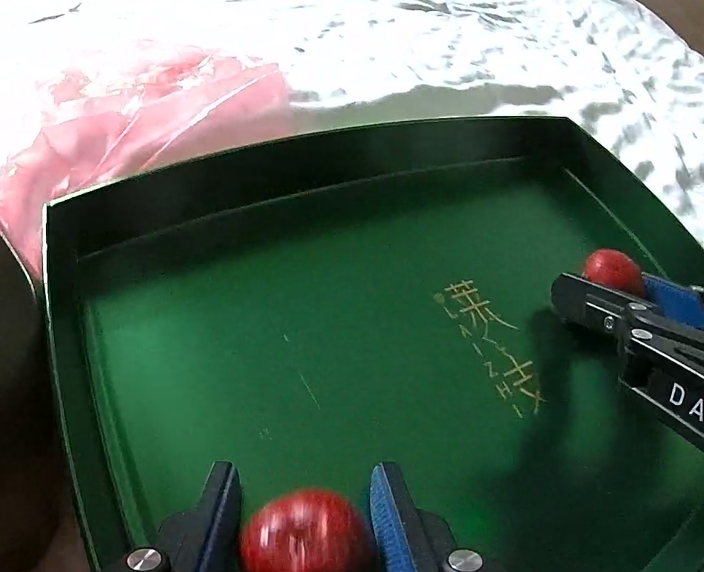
> Depth comparison between the spot at 203,246 and the spot at 11,285: which is farther?
Probably the spot at 203,246.
> Estimate the extra distance from the camera to the spot at 339,270 compared with the spot at 114,451. Roughly is fine.
Depth difference is 62 millimeters.
> From the viewpoint of this shot, is the spot at 190,72 under 400 millimeters away?
Yes
